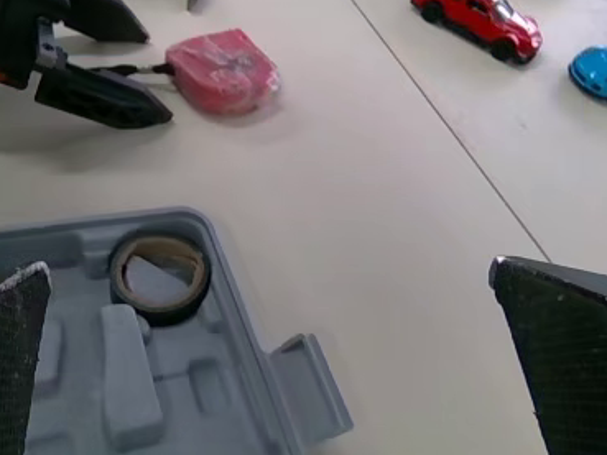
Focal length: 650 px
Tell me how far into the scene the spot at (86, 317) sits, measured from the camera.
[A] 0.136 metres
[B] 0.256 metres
B
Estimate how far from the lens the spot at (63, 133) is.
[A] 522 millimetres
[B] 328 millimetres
B
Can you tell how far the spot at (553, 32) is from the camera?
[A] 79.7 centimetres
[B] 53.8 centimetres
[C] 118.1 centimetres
B
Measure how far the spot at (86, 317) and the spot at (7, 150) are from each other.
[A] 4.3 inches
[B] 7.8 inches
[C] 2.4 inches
A
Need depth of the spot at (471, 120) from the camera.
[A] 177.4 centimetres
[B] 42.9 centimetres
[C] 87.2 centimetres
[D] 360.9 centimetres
B
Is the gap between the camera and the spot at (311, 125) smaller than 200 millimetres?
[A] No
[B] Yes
A
